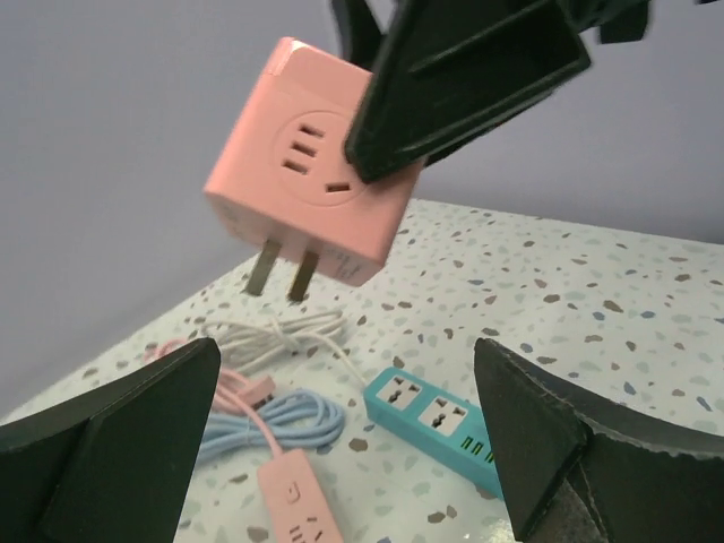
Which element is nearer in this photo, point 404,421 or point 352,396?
point 404,421

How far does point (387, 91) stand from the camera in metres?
0.135

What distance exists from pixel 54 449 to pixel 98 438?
0.038 feet

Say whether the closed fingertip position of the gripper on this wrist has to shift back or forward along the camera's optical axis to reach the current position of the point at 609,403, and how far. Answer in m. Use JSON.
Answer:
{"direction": "back", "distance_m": 0.057}

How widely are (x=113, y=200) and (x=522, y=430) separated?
2.092ft

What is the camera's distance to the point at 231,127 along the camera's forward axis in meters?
0.710

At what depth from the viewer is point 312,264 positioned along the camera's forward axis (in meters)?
0.156

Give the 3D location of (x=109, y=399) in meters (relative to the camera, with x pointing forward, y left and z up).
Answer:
(0.092, 0.055, -0.026)

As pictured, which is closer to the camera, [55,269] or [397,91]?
[397,91]

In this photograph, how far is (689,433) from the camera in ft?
0.239

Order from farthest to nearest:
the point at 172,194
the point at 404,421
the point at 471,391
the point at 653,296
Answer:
the point at 172,194 → the point at 653,296 → the point at 471,391 → the point at 404,421

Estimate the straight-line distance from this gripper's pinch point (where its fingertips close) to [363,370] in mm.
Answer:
355

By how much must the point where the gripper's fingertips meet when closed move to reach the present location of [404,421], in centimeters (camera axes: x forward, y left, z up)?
(24.1, -3.9, -10.5)

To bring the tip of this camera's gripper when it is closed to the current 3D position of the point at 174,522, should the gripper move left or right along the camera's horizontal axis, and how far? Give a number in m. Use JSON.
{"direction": "left", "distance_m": 0.043}

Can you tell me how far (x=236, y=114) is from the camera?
0.712 meters

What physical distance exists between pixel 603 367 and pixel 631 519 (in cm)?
43.3

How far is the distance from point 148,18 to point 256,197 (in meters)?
0.598

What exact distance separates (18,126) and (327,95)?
0.537m

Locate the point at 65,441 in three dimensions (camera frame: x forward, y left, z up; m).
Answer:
(0.073, 0.051, -0.028)

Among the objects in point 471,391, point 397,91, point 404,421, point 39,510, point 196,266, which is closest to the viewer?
point 39,510

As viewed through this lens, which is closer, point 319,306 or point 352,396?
point 352,396

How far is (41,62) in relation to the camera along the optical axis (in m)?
0.498

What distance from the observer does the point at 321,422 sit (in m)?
0.435

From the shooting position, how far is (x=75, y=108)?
1.750 ft

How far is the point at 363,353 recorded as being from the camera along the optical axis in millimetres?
517

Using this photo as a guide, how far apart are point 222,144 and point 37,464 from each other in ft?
2.314

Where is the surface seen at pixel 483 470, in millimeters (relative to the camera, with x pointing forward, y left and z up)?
(345, -90, -154)
